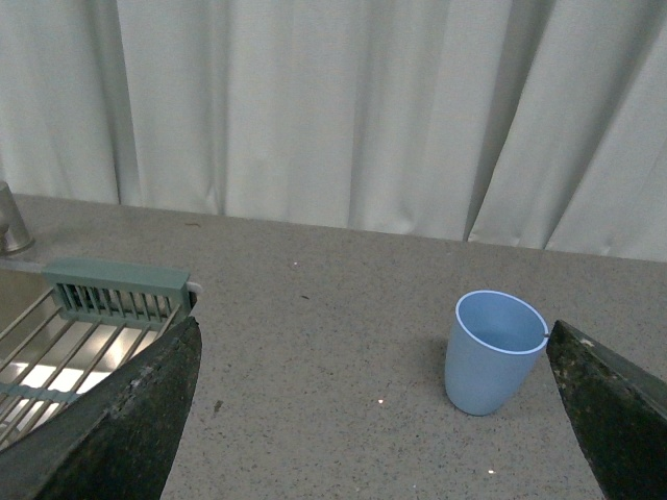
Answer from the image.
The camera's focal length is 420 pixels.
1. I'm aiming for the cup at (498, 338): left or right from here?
From the hand's current position, the cup at (498, 338) is to the right.
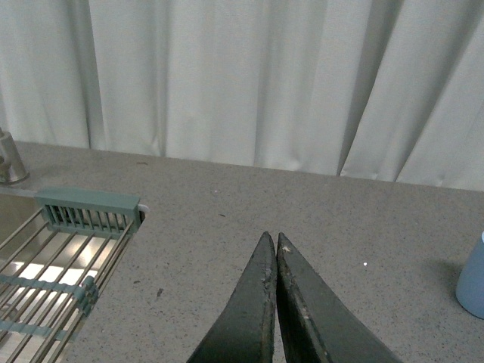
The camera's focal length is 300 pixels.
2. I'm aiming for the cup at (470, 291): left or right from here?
From the hand's current position, the cup at (470, 291) is to the right.
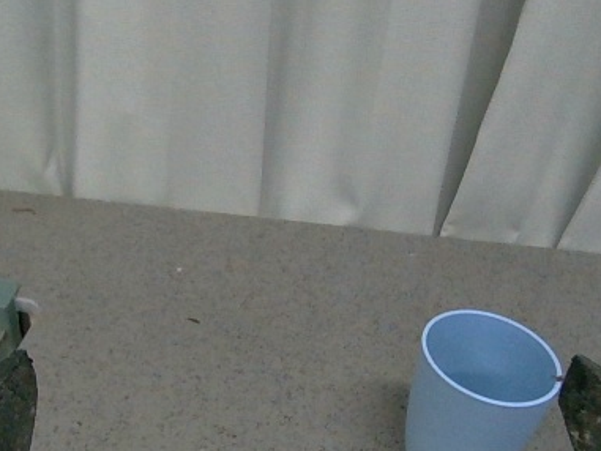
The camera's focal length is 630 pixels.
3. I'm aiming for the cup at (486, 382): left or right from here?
From the hand's current position, the cup at (486, 382) is to the right.
